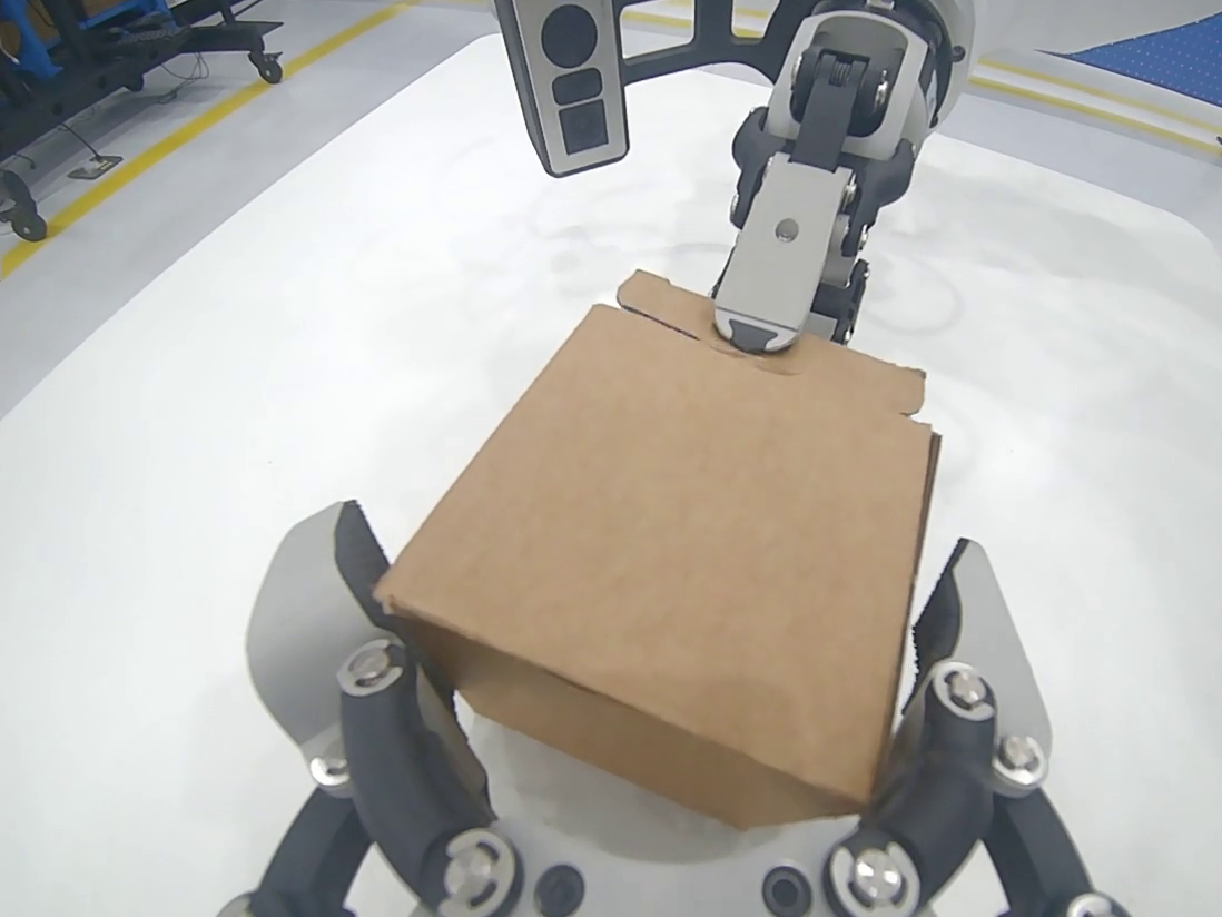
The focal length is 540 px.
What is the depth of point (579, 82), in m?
0.177
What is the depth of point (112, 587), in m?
0.152
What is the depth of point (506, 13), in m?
0.153
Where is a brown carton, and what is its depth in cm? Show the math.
Pixel: (691, 512)
Opposite edges: (472, 460), (907, 630)
Span in pixels = sqrt((907 - 472)^2 + (630 - 460)^2) = 467 px
True span ≈ 8.6 cm
Depth = focal length * true span / span in pixels = 540 * 8.6 / 467 = 9.9 cm
